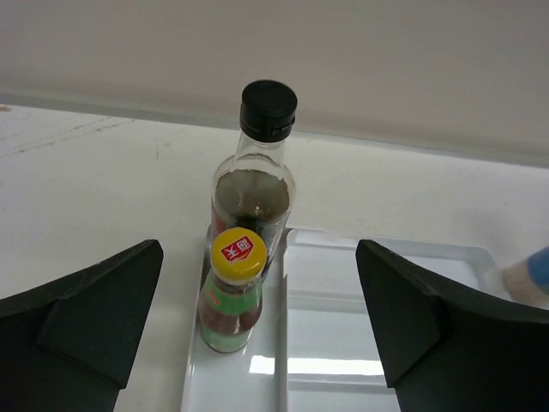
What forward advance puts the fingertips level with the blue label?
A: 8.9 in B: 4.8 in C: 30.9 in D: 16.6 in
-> B
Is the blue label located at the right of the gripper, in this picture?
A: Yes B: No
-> A
